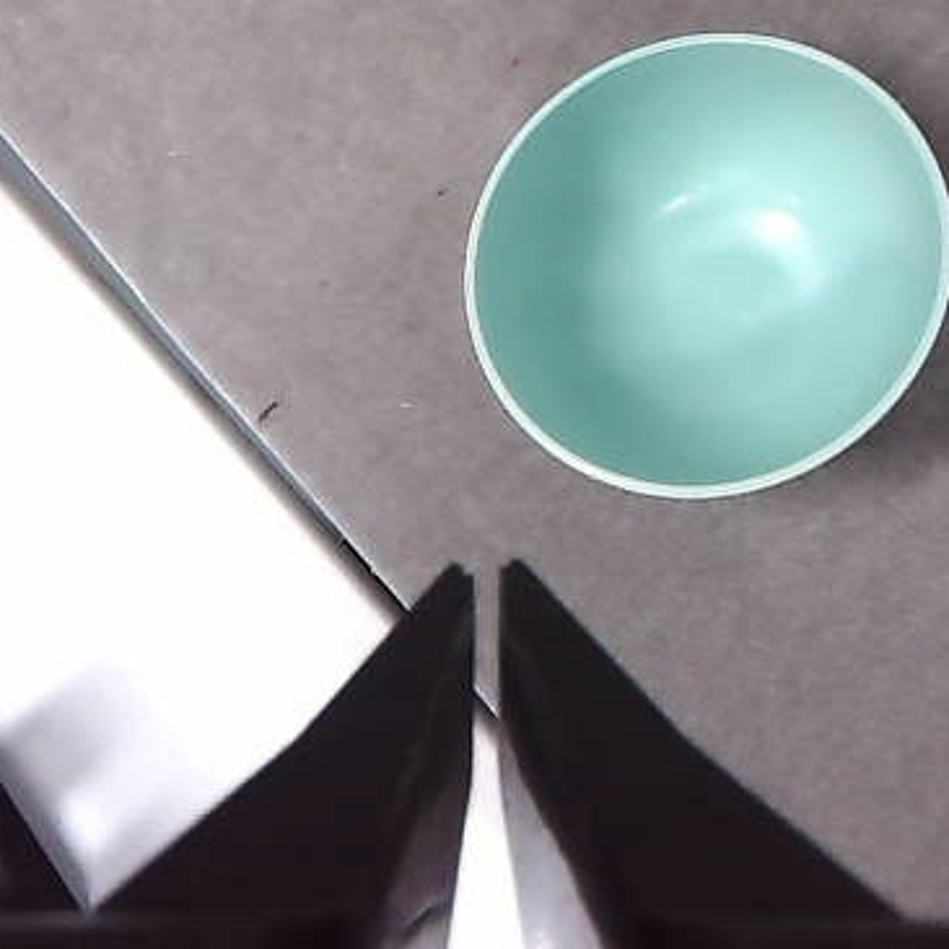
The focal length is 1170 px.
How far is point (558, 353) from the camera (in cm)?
32.3
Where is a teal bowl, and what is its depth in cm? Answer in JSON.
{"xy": [709, 260], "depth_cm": 33.5}
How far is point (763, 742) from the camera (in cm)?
30.3
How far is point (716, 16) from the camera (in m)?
0.36
